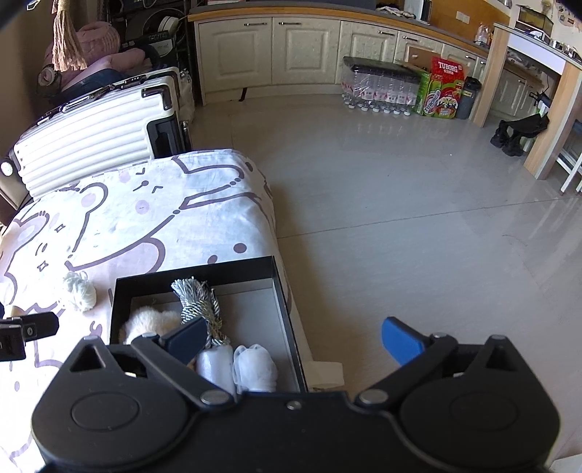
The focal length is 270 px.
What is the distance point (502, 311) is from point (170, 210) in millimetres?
780

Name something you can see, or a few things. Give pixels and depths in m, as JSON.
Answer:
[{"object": "tiled floor", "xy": [400, 204], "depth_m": 0.744}, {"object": "red-and-green carton", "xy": [442, 91], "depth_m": 1.128}]

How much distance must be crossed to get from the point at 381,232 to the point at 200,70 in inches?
45.03

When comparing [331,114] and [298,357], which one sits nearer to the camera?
[298,357]

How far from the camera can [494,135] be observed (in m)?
1.141

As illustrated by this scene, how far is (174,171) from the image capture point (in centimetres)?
51.3

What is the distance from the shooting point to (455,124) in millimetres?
1244

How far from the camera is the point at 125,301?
27.4 centimetres

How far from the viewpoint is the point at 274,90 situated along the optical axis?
4.056 feet

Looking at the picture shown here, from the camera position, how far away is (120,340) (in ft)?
0.765

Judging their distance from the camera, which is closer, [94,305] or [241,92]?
[94,305]

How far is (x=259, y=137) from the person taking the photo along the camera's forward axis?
95.9 cm

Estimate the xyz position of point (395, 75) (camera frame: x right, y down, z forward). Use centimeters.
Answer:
(47.3, -84.8, 103.4)

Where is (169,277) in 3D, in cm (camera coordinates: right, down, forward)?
(-14.8, 3.0, 29.0)

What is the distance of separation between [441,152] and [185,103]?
98.9 centimetres

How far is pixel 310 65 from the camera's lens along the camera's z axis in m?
1.159

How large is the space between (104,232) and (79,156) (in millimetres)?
256

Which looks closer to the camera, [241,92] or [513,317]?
[513,317]
